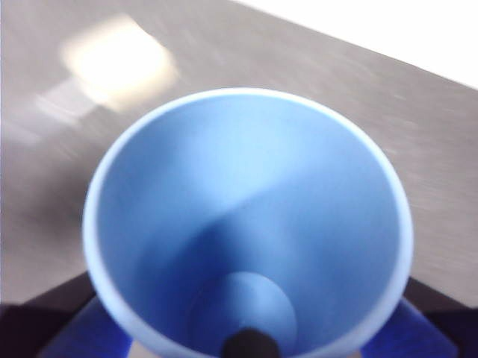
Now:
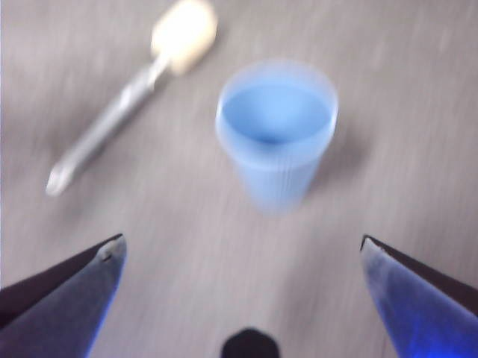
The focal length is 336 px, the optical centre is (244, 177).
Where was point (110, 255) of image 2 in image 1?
on the gripper
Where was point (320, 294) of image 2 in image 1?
out of view
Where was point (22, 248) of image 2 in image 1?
hidden
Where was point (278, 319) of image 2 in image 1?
out of view
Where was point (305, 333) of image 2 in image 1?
out of view
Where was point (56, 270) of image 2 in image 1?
on the gripper
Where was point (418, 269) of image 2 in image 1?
on the gripper
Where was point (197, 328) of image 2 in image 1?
out of view
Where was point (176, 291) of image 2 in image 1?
out of view
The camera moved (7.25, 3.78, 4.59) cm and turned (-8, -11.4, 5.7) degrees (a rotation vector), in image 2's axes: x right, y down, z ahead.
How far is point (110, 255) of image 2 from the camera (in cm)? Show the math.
Same point in image 1: it moves with the camera, so can't triangulate
Depth ≈ 9.8 cm
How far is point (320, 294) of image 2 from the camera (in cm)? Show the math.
Same point in image 1: out of view, so can't triangulate
Depth ≈ 26.8 cm
